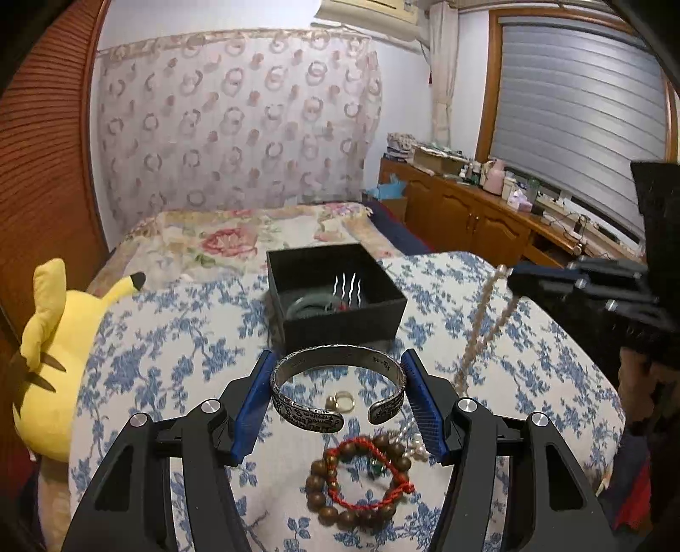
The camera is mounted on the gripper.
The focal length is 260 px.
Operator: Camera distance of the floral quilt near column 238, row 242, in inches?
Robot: 41.4 inches
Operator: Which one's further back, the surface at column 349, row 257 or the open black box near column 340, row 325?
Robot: the surface at column 349, row 257
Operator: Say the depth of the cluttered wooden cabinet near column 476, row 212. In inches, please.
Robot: 54.4 inches
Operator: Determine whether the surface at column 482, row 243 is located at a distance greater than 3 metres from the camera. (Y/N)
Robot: N
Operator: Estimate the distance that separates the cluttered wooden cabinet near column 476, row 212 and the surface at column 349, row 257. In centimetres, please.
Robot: 137.4 centimetres
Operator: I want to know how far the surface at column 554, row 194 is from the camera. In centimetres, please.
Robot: 121.3 centimetres
